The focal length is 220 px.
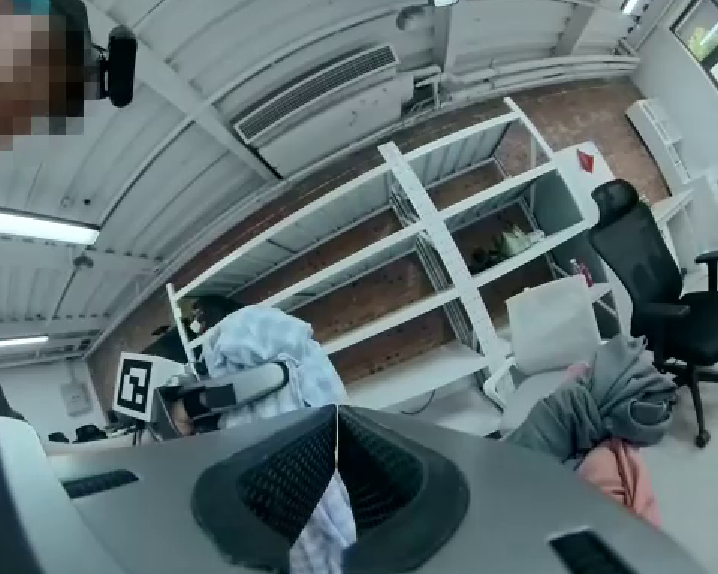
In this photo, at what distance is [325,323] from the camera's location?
1987 millimetres

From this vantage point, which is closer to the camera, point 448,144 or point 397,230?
point 448,144

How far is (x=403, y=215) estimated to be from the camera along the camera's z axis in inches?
71.86

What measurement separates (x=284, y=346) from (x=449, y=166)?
2.00 meters

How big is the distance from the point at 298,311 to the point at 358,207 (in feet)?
3.51

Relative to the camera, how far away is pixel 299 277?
2.04m

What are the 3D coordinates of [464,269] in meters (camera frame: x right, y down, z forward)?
(0.588, -0.099, 1.208)

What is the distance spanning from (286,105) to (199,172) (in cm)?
106.3

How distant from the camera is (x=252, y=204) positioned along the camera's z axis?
2029 mm

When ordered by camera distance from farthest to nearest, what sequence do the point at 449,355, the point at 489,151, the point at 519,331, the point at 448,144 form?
the point at 489,151 > the point at 449,355 > the point at 448,144 > the point at 519,331

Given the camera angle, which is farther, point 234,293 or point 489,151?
point 234,293

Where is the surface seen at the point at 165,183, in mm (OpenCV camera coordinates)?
(-1748, -987, 1554)

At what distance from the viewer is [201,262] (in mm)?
2247

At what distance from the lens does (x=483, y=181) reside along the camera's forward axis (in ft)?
6.02

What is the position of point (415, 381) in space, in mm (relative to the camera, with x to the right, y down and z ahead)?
(352, 582, 1310)

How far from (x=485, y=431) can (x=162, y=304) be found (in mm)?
3602

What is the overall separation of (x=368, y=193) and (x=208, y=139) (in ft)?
4.63

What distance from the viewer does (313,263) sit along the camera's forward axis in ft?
6.65

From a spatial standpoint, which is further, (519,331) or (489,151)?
(489,151)

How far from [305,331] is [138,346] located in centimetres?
395.3

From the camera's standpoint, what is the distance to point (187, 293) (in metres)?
1.52

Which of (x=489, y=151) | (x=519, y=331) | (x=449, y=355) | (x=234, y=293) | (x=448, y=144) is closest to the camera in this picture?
(x=519, y=331)

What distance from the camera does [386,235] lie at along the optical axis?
193.9 centimetres
